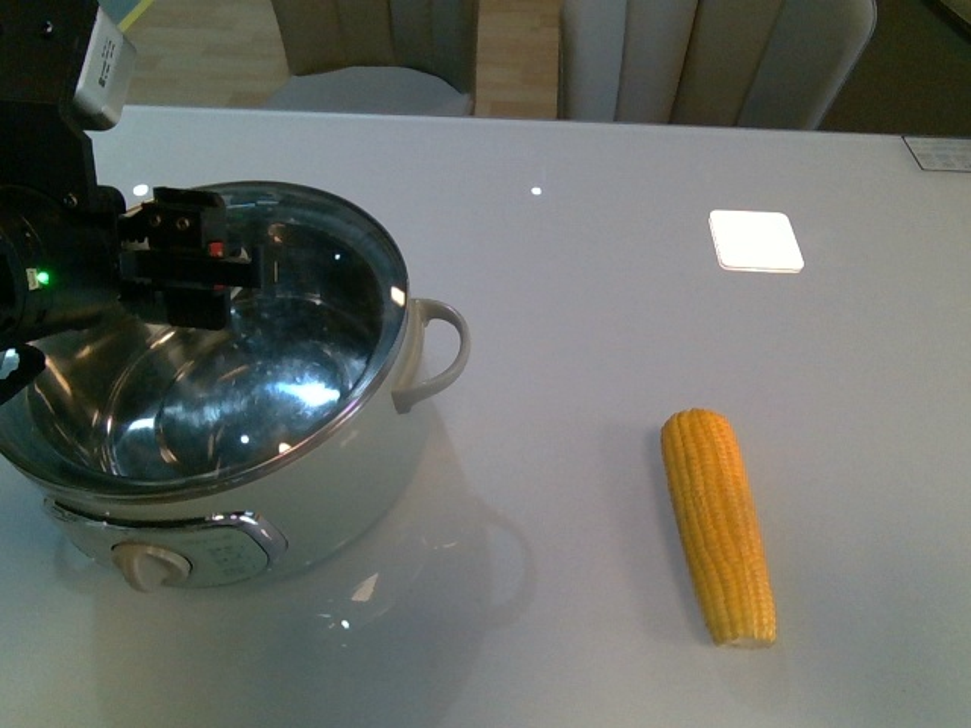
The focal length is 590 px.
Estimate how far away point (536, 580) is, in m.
0.41
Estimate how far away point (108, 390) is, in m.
0.42
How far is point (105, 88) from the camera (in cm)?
23.2
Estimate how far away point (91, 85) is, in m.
0.23
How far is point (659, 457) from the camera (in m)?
0.43
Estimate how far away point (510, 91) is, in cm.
200.8
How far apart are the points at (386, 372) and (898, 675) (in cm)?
38.0
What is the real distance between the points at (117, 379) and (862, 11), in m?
1.15
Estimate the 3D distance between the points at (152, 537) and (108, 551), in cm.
2.5
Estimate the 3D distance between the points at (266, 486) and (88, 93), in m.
0.18
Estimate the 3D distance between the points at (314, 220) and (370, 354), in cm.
13.3
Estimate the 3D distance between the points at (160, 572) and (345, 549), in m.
0.11
